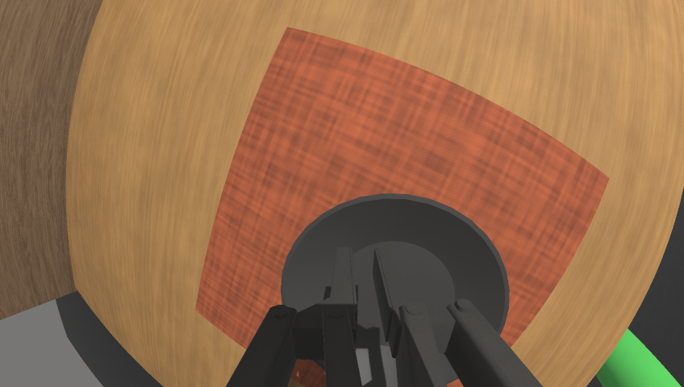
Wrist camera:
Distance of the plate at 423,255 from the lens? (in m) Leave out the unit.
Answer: 0.17
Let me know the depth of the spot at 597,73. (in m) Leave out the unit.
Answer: 0.12
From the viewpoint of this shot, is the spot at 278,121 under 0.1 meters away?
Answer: no
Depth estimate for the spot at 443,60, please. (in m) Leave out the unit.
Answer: 0.16
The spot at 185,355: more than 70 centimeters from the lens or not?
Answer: no
